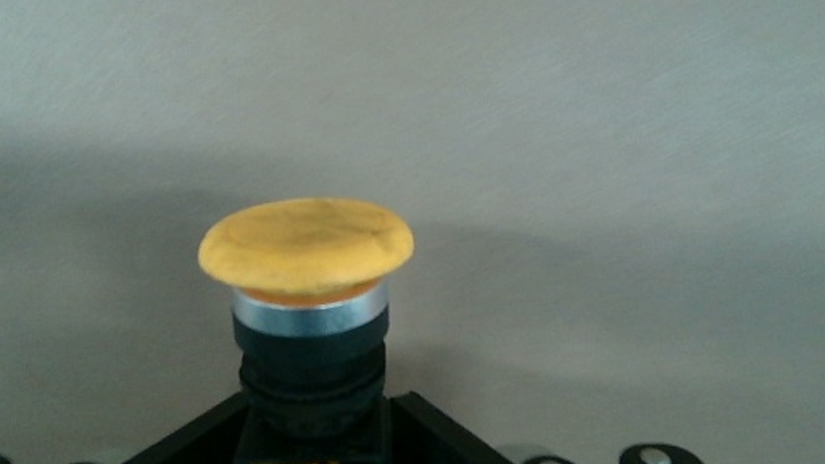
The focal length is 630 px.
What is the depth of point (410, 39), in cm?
19.2
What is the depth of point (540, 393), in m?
0.197
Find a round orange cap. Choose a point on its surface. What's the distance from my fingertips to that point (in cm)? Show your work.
Where the fingertips would meet: pixel (329, 400), depth ≈ 16.4 cm
Round orange cap: pixel (308, 248), depth ≈ 11.1 cm
Ahead = object depth - fingertip depth = 11.1 - 16.4 = -5.3 cm
Right of the fingertips ≈ 0.0 cm
Down from the fingertips ≈ -4.6 cm
Total distance = √(ahead² + right² + down²) = √((-5.3)² + 0.0² + (-4.6)²) = 7.0 cm
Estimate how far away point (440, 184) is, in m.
0.193
